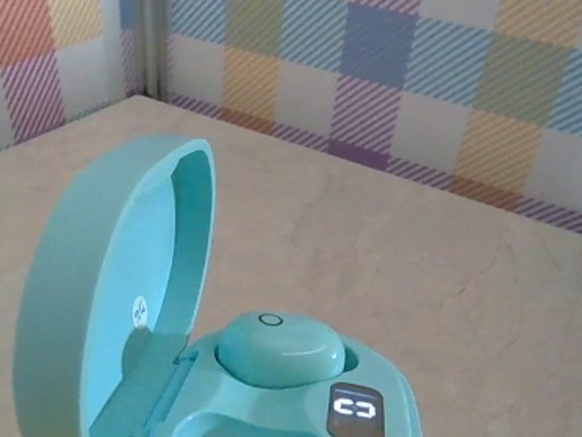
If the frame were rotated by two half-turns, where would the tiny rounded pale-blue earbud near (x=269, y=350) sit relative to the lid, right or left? Right
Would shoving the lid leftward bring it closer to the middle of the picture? No
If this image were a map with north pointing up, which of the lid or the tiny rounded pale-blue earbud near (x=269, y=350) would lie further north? The lid
